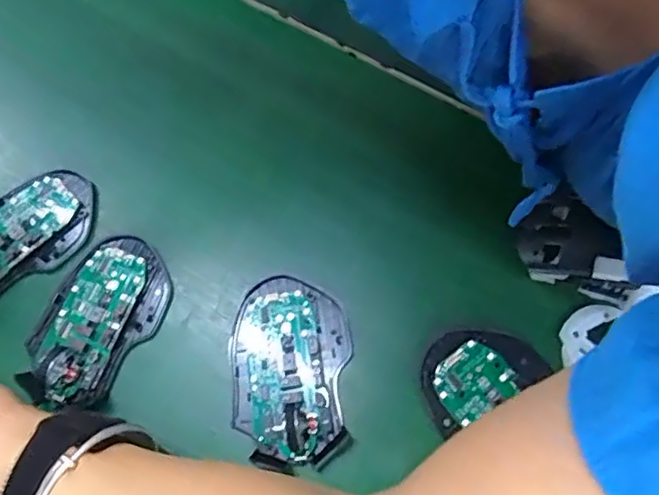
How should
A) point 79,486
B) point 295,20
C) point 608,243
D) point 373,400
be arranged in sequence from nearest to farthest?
point 79,486, point 608,243, point 373,400, point 295,20

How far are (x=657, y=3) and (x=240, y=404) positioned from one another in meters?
0.29

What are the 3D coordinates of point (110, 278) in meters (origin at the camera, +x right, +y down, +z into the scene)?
(-0.146, 0.021, 0.370)

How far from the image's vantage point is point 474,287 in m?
0.43

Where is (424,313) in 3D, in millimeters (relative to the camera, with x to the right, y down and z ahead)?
(75, 52, 439)

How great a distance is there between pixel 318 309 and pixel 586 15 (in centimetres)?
21.9

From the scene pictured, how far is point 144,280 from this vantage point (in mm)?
372

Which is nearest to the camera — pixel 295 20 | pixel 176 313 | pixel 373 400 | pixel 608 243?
pixel 608 243

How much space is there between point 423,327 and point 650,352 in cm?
30.1

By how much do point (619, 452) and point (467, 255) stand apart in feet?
1.03

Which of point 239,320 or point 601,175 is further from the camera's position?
point 239,320

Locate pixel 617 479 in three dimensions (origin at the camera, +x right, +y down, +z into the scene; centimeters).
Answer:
(6.8, 5.4, 13.1)

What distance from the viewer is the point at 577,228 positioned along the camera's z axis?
0.34 metres

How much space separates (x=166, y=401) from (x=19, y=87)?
0.32 meters

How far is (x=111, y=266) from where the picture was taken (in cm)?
37.5

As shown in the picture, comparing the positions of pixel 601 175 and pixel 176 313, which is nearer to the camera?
pixel 601 175

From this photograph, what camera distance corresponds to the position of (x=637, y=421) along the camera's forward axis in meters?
0.13

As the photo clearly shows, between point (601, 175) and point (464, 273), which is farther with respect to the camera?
point (464, 273)

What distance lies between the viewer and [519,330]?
386mm

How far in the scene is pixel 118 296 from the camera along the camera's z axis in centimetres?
36.6

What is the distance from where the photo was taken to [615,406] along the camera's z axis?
0.14 m

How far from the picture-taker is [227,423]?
0.34 meters

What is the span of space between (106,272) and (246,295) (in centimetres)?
9.7
